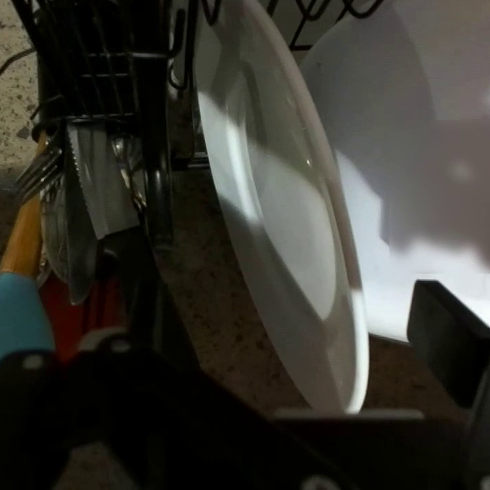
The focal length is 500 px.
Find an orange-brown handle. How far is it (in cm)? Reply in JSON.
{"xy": [25, 239], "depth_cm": 30.9}
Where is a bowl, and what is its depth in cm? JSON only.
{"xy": [488, 162], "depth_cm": 17.6}
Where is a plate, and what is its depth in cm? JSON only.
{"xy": [297, 225], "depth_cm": 26.0}
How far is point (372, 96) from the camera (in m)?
0.21
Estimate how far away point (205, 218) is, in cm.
40.9
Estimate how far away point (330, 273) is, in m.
0.23
